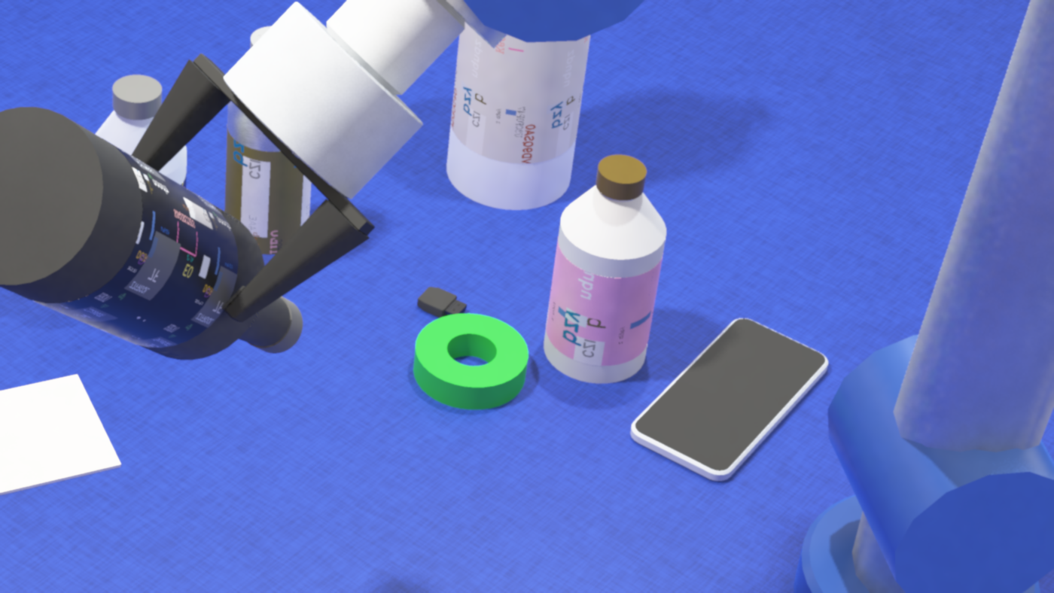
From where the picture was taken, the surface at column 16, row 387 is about 1.54 meters away.
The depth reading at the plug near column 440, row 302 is 1.63 meters.
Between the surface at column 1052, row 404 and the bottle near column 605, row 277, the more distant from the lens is the bottle near column 605, row 277.
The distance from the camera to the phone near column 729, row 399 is 1.59 meters.
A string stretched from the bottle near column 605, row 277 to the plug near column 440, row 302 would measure 0.14 meters.
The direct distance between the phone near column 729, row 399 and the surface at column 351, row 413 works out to 0.24 meters.
